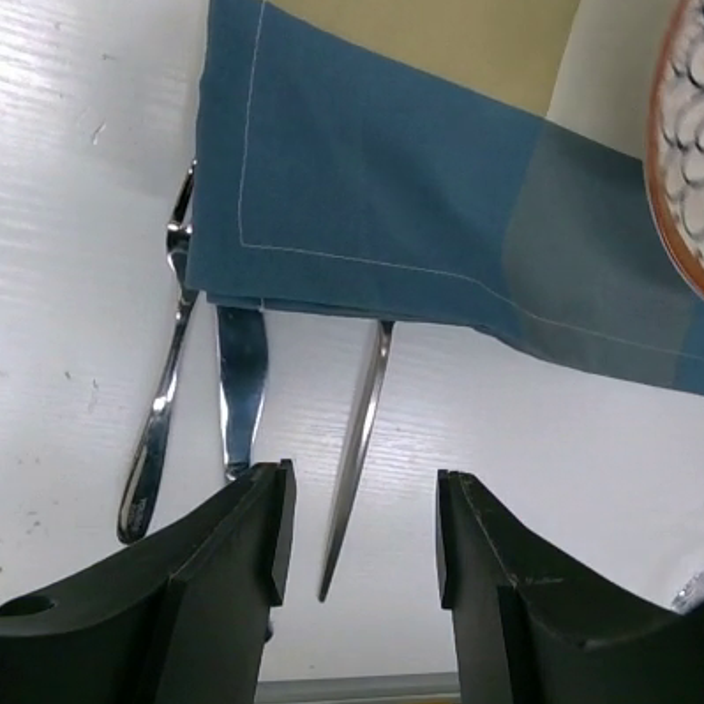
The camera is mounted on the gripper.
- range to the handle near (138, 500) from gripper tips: 20.7 centimetres.
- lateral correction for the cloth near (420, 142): 1.8 centimetres to the right.
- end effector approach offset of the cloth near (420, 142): 19.7 centimetres.
